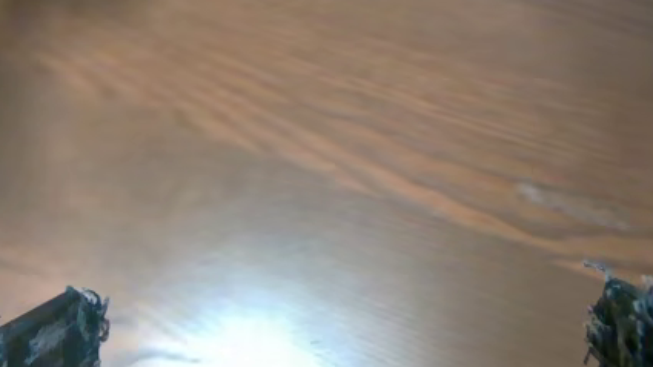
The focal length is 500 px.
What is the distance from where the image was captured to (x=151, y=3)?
0.48 m

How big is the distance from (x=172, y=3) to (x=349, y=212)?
0.866ft

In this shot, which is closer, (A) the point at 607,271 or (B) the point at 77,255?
(A) the point at 607,271

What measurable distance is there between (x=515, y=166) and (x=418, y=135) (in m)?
0.08

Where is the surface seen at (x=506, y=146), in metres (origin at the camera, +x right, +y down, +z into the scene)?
(0.143, -0.030, 0.395)

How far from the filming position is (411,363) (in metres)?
0.40

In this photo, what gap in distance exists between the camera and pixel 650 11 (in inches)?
14.96

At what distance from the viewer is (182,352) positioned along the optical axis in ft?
1.44

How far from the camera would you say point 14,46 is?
1.662 ft

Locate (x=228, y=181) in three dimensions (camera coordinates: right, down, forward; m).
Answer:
(-0.087, -0.002, 0.443)

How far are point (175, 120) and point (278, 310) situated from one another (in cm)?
19.5

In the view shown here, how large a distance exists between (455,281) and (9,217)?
424 mm

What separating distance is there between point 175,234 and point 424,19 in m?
0.29

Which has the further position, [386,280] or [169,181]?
[169,181]

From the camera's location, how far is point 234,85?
1.476ft

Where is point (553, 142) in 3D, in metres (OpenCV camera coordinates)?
(0.178, -0.033, 0.388)

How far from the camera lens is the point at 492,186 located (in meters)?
0.40

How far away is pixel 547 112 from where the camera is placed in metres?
0.39

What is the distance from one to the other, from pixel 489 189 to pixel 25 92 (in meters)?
0.46

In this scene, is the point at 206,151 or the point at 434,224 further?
the point at 206,151

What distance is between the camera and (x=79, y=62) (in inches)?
19.20

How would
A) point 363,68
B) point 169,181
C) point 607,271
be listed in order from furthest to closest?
point 169,181, point 363,68, point 607,271

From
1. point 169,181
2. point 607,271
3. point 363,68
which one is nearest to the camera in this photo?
point 607,271
